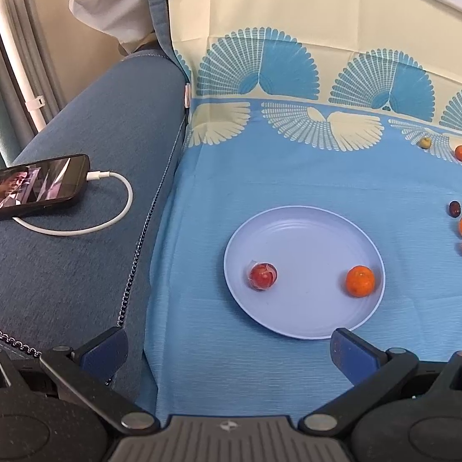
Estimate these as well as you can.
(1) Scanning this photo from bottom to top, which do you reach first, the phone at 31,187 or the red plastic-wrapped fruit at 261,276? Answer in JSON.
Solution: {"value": "the red plastic-wrapped fruit"}
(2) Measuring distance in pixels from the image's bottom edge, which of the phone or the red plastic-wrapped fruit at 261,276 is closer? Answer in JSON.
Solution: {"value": "the red plastic-wrapped fruit"}
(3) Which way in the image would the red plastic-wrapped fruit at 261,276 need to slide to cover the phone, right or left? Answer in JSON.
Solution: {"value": "left"}
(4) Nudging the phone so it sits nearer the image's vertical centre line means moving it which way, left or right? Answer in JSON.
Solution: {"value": "right"}
